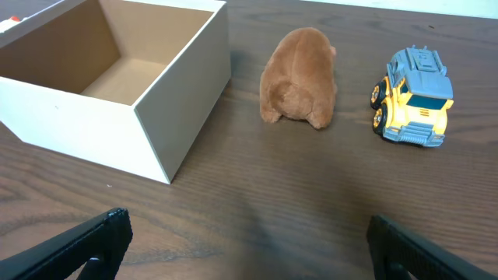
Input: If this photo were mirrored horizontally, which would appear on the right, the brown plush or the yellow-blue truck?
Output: the brown plush
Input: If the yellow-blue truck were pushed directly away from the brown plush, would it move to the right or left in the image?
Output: right
